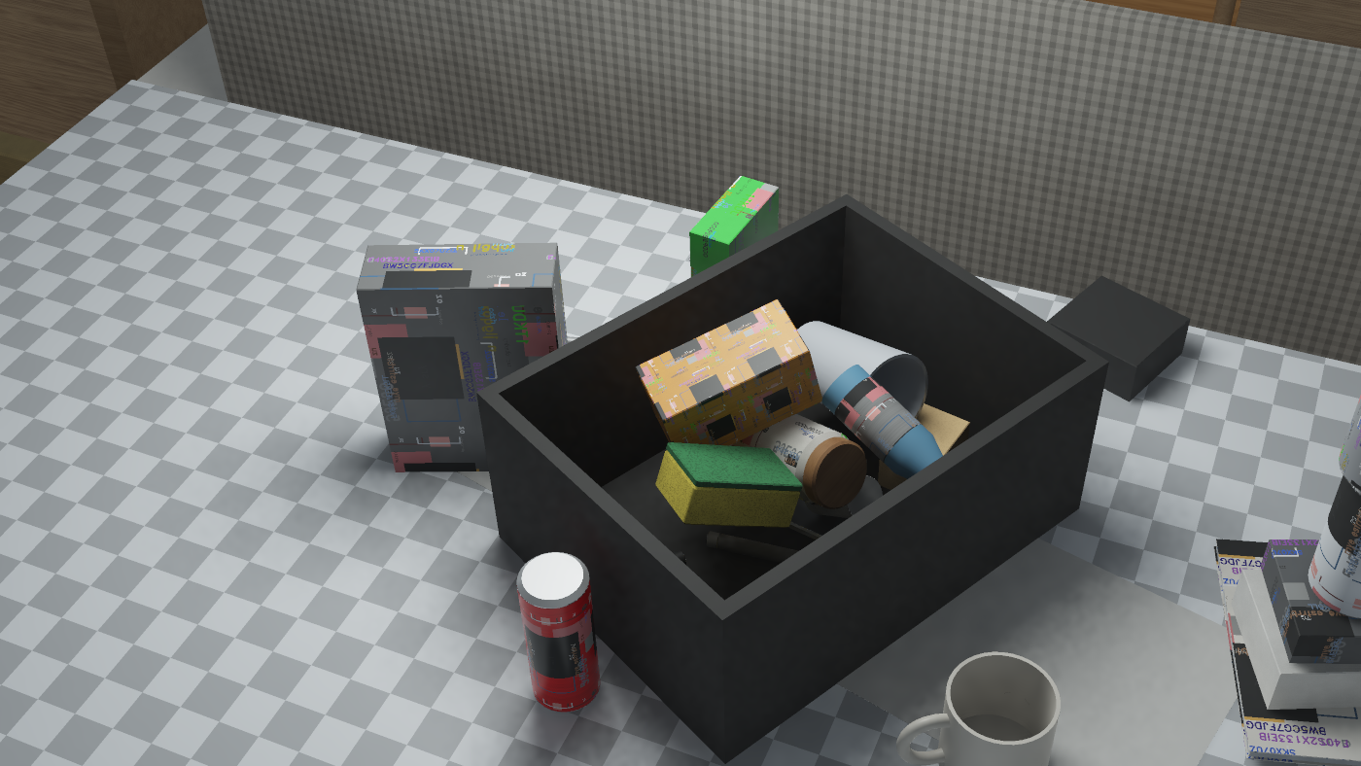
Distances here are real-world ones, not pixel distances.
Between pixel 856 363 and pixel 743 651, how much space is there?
314 mm

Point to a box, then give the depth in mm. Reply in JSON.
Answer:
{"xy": [453, 338], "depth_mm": 1318}

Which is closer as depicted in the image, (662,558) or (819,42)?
(662,558)

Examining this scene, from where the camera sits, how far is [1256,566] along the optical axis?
1305 mm

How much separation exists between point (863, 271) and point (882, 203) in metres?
0.384

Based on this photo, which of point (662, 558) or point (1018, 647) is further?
point (1018, 647)

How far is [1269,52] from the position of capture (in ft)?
4.954

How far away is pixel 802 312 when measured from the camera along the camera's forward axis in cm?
146.2

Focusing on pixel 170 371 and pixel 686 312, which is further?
pixel 170 371

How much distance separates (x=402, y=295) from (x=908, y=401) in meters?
0.440

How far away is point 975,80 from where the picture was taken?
1.657m

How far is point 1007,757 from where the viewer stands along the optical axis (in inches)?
43.98

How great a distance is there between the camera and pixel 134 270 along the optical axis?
5.435ft

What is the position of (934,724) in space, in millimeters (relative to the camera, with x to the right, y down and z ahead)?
(181, 243, 1133)

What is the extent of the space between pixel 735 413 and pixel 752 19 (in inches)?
24.35

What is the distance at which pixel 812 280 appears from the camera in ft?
4.743

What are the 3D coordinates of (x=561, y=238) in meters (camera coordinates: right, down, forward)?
(-0.125, -0.152, 1.675)

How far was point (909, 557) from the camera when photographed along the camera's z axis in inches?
47.62
